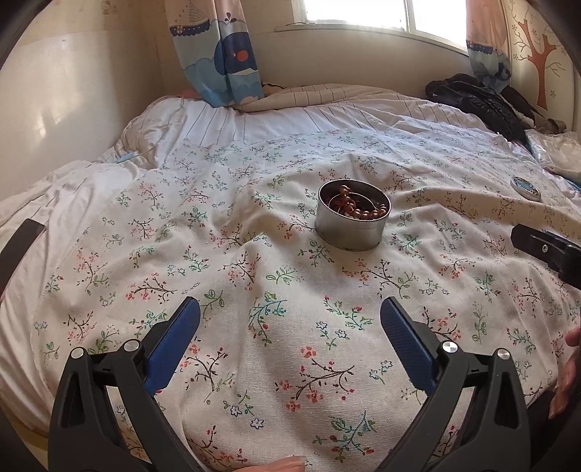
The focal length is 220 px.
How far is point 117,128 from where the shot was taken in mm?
621

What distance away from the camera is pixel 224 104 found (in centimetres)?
81.7

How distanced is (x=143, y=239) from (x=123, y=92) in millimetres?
852

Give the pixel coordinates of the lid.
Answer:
(527, 187)

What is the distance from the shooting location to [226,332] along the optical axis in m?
0.197

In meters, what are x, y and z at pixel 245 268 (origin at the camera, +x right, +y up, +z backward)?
(-0.049, -0.036, -0.251)

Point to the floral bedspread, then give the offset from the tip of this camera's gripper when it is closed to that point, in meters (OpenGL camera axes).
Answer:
(254, 254), offset (-0.039, 0.014, -0.126)

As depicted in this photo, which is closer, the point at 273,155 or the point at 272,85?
the point at 273,155

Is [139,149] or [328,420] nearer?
[328,420]

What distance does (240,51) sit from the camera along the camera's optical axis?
720 mm

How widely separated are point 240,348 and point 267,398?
0.173 feet

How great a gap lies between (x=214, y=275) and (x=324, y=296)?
12.1 centimetres

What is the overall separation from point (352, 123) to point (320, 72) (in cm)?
52.0

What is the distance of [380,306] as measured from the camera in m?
0.202

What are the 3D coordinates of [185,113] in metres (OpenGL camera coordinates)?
(-0.363, 0.434, -0.646)

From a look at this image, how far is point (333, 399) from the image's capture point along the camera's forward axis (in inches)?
4.85

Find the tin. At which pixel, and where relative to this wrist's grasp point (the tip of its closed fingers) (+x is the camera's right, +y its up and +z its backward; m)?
[350,227], offset (0.073, 0.045, -0.123)

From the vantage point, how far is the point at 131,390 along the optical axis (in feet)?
0.136

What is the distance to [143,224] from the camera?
1.013 feet

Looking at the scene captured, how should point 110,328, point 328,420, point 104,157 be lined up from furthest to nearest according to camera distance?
point 104,157 > point 110,328 > point 328,420
